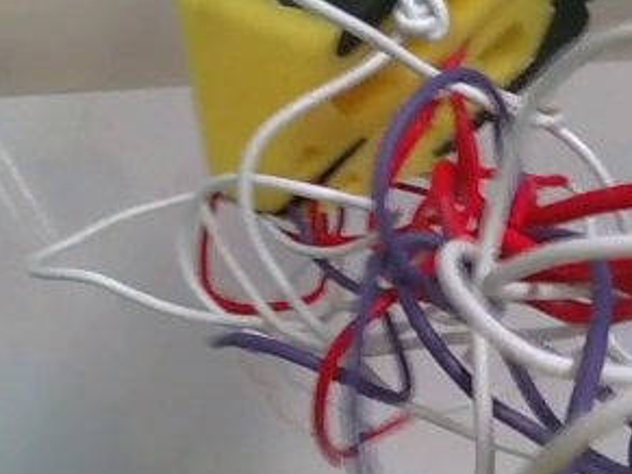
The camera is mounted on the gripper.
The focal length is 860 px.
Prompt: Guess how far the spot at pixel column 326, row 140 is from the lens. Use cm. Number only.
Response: 14.3

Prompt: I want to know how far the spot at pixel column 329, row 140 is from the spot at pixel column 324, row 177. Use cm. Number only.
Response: 0.9

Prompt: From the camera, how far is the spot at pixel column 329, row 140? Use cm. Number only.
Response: 14.3

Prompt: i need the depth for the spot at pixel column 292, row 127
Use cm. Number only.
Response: 13.9

